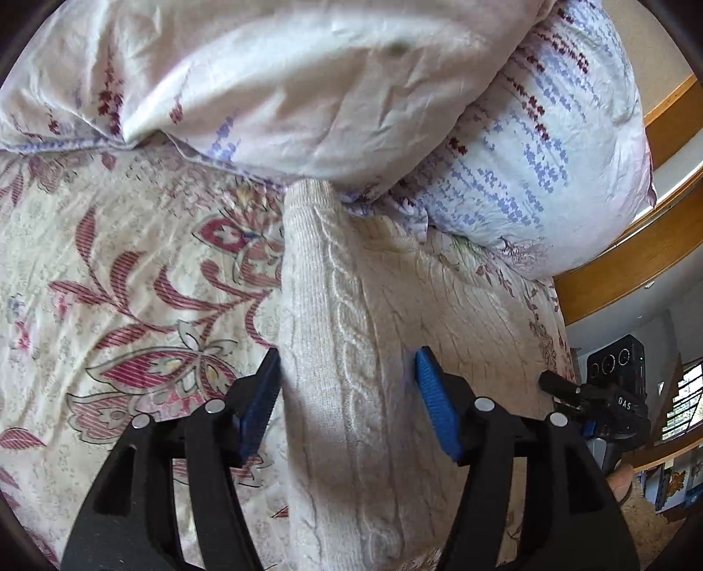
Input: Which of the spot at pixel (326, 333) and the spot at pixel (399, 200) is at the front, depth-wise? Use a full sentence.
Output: Measured from the camera, the closer of the spot at pixel (326, 333) and the spot at pixel (399, 200) is the spot at pixel (326, 333).
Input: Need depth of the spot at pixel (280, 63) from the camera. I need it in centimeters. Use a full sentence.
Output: The estimated depth of the spot at pixel (280, 63) from the camera is 9.4 centimeters.
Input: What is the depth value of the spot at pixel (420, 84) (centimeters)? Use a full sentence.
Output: The distance from the camera to the spot at pixel (420, 84) is 12.2 centimeters.
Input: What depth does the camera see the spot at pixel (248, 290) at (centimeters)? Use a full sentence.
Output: The spot at pixel (248, 290) has a depth from the camera of 15.3 centimeters.
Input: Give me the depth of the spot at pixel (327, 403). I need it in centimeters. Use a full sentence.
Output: The range from the camera to the spot at pixel (327, 403) is 8.9 centimeters.
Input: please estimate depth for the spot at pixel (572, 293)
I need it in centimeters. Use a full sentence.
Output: The distance between the lens and the spot at pixel (572, 293) is 125.3 centimeters.
